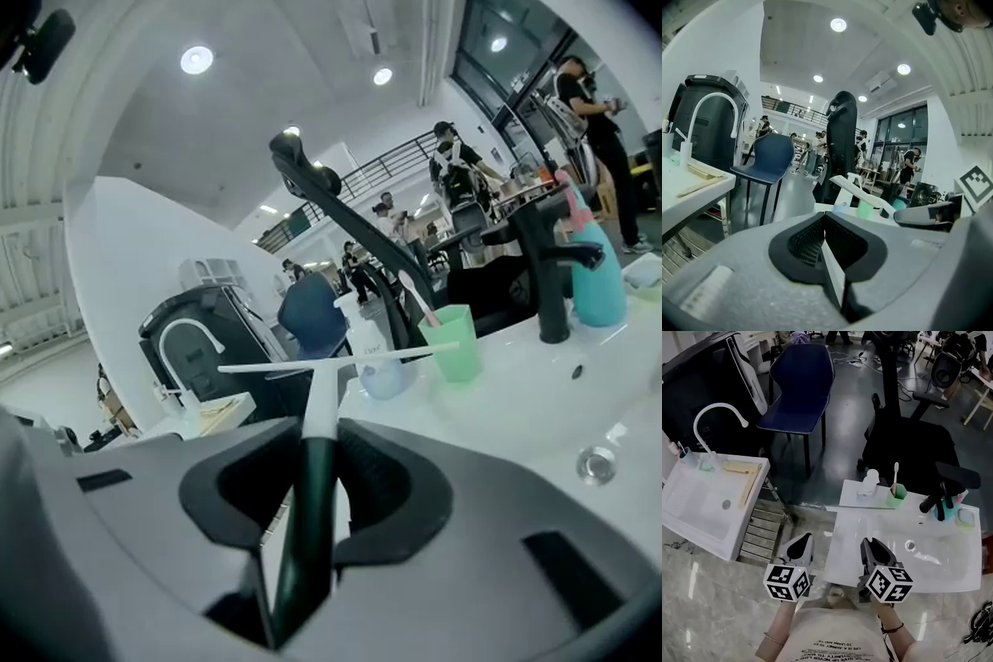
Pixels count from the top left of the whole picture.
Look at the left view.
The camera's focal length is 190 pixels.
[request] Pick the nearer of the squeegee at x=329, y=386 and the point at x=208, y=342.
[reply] That would be the squeegee at x=329, y=386.
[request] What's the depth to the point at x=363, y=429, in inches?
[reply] That's 3.4 inches.
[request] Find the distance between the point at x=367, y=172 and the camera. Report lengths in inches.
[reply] It's about 176.4 inches away.
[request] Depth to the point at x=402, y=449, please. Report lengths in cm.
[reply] 6.6 centimeters.
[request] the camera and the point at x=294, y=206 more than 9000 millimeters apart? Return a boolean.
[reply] false
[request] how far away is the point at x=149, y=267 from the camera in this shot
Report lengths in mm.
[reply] The point at x=149, y=267 sits about 1661 millimeters away.
